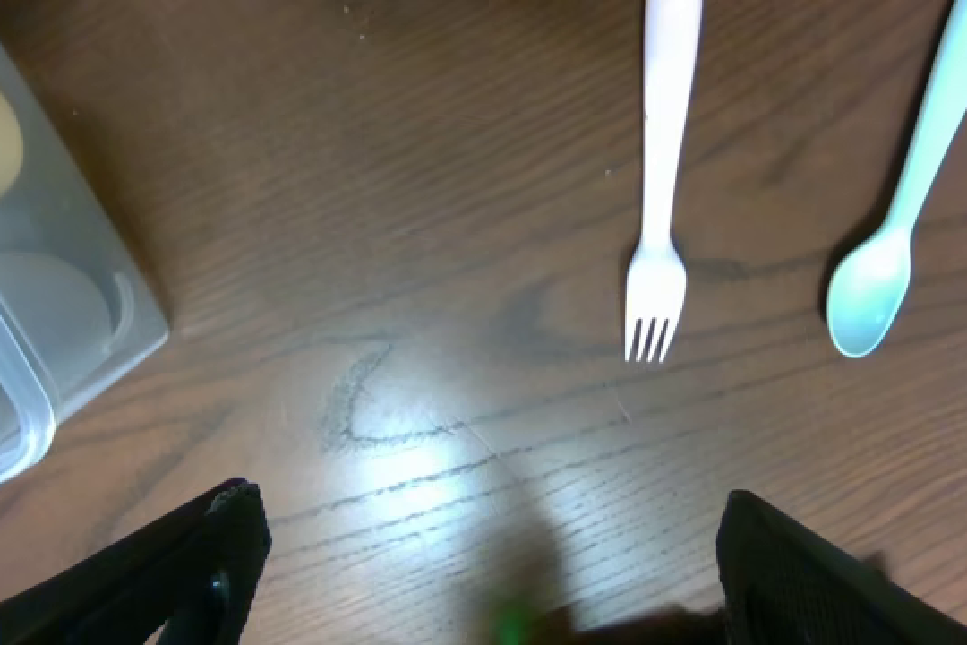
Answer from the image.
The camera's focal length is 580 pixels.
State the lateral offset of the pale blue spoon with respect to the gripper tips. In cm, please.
Right 16.6 cm.
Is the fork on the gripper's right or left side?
Right.
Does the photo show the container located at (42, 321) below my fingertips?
No.
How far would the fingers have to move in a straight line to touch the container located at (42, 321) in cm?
Around 17.1 cm.
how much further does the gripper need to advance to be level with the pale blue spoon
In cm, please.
Around 16.3 cm.
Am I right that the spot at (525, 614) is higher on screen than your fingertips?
No.
